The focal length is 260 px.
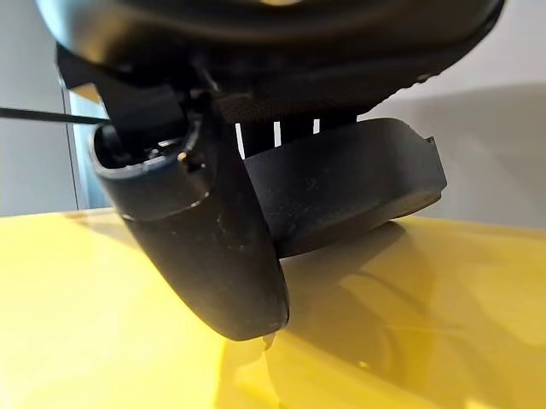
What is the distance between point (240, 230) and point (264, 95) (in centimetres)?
3.3

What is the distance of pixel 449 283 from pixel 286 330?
3.86 inches

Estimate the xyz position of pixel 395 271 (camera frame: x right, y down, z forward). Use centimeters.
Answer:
(7.4, 3.5, 15.5)

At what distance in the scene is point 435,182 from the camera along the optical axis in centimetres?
10.4

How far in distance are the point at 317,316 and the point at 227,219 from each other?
83 millimetres

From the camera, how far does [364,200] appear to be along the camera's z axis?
0.083m

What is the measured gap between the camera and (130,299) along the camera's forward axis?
0.148 meters

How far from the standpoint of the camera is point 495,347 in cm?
10.4

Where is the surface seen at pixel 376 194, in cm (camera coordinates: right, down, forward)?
(3.4, -0.6, 8.4)

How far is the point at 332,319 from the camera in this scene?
0.120m

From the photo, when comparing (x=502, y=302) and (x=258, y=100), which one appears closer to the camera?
(x=258, y=100)

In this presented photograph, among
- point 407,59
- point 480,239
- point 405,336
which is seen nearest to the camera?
point 407,59

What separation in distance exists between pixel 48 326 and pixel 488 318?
0.699ft

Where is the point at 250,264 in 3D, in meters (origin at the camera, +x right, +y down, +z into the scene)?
(-0.006, 0.014, 0.068)

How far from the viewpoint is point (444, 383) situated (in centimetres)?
9.0

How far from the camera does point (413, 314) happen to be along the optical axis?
0.395 ft

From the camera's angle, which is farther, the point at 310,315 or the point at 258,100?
the point at 310,315

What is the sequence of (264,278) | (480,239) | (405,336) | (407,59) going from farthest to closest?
1. (480,239)
2. (405,336)
3. (264,278)
4. (407,59)

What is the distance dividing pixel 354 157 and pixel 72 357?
140mm

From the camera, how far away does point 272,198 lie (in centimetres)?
8.9

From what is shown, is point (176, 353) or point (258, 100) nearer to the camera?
point (258, 100)

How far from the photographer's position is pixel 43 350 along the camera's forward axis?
4.41 inches

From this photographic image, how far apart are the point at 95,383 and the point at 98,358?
14mm
